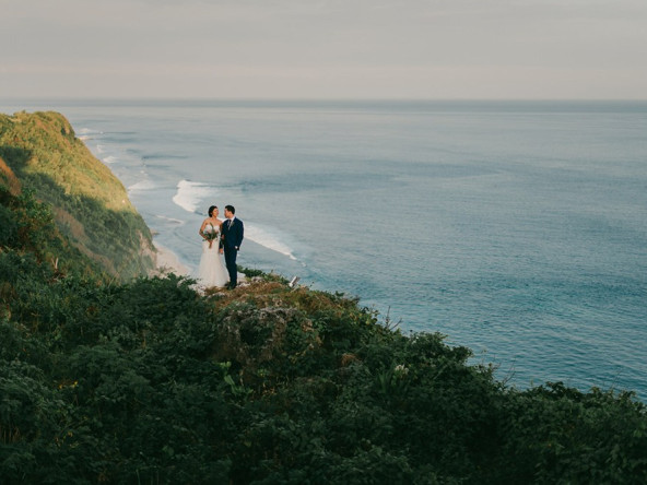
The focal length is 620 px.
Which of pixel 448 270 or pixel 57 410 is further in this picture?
pixel 448 270

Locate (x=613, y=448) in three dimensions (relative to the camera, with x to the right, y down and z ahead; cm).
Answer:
(386, 274, 831)

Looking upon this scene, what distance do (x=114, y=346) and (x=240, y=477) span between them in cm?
376

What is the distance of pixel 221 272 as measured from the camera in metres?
17.8

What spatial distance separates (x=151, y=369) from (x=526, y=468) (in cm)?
625

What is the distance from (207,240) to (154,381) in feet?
24.1

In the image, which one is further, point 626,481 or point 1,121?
point 1,121

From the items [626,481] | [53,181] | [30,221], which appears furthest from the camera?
[53,181]

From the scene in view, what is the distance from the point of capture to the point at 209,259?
57.7 ft

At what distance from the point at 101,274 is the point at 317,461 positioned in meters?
13.8

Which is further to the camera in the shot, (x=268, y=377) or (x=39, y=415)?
(x=268, y=377)

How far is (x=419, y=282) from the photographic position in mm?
51254

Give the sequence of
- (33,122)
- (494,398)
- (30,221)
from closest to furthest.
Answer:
(494,398), (30,221), (33,122)

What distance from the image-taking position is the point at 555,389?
11.5 meters

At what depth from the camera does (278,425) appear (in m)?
9.16

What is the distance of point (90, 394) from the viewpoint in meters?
9.64

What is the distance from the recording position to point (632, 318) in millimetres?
42749

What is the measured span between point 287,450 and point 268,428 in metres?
0.45

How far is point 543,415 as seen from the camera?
980 centimetres

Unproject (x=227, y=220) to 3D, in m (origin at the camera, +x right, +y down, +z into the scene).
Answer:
(-2.66, -0.62, 17.29)

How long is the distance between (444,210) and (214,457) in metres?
73.2

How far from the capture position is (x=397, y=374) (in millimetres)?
11076

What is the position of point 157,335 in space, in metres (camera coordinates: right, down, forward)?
(-3.23, 1.83, 12.14)
